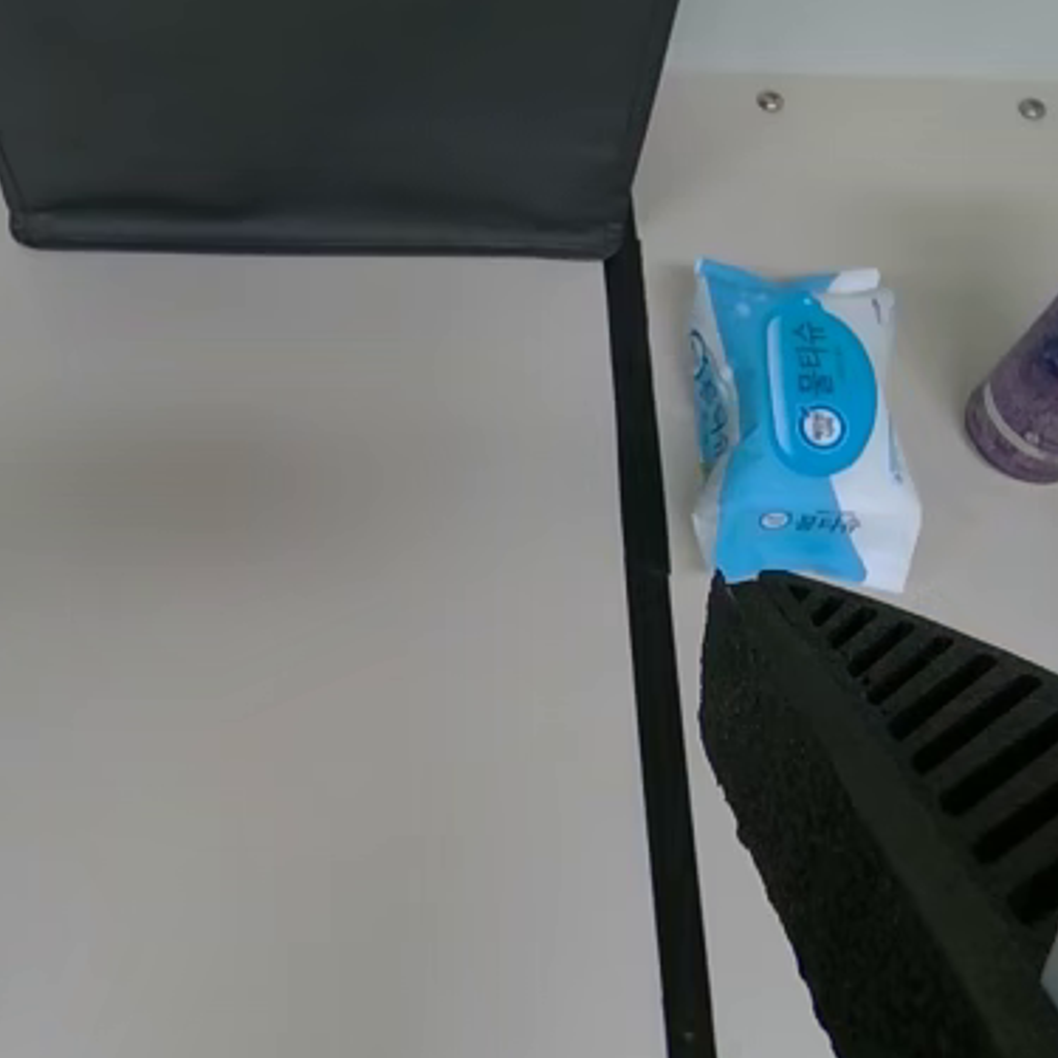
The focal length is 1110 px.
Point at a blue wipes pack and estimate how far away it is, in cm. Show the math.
Pixel: (805, 478)
Edges: (699, 429), (891, 425)
Size in pixels = sqrt((891 - 699)^2 + (429 - 425)^2) = 192 px
True size ≈ 7.8 cm
Depth = focal length * true size / size in pixels = 1110 * 7.8 / 192 = 45.1 cm
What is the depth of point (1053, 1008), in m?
0.063
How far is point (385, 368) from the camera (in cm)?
51.4
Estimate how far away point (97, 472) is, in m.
0.488
